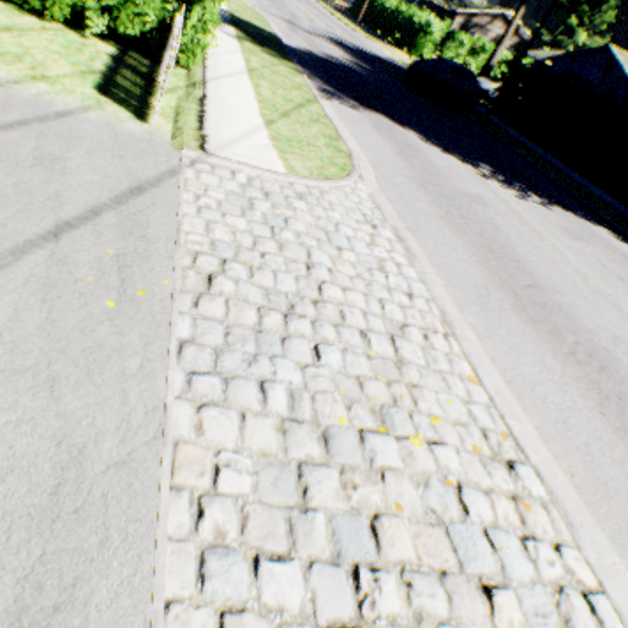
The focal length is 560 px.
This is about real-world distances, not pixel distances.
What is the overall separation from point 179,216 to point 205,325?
6.16 feet

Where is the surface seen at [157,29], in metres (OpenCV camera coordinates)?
(-3.13, -5.72, 10.42)

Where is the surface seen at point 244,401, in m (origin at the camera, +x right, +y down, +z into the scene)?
(-0.54, 0.63, 4.37)

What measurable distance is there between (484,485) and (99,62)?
9.12 metres

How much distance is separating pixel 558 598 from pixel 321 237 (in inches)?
176

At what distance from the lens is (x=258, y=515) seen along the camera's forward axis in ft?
12.0

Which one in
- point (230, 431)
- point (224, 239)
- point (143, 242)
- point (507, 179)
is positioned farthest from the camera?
point (507, 179)

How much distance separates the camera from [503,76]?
28.8 metres

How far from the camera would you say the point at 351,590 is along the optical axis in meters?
3.54

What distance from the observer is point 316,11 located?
41.3 metres

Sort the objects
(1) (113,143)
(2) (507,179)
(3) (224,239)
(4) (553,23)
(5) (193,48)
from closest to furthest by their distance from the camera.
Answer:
(3) (224,239), (1) (113,143), (5) (193,48), (2) (507,179), (4) (553,23)

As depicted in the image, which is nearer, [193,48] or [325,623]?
[325,623]

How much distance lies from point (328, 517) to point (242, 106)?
344 inches

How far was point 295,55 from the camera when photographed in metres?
19.2

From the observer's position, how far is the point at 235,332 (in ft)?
16.3

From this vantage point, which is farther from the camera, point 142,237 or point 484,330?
point 484,330

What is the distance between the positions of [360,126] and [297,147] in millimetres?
4743

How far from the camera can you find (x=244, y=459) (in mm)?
3940

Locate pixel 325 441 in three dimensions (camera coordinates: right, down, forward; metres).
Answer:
(0.06, 0.91, 4.39)

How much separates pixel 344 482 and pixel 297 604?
0.97 meters

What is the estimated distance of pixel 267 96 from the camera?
1209cm

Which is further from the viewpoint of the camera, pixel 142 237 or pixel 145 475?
pixel 142 237

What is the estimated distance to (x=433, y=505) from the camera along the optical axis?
14.2 ft
